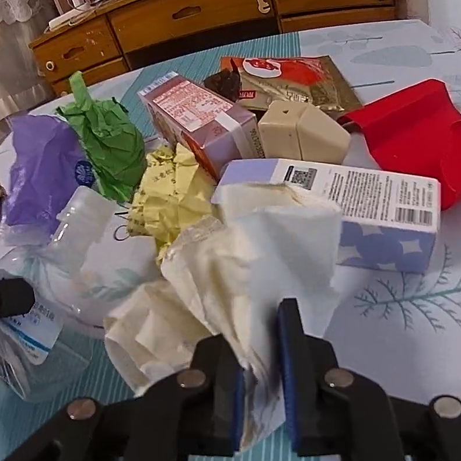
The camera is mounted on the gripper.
Suppose someone insists the wooden dresser is not farther from the camera than the snack packet at pixel (290, 76). Are they wrong or right? Answer in JSON. Answer: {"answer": "wrong"}
Suppose a robot must pull the beige carton at pixel (302, 135), not push it, so it lines up with the image centre. Which side of the beige carton at pixel (302, 135) should the gripper hold, right or left? Answer in JSON. Answer: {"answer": "left"}
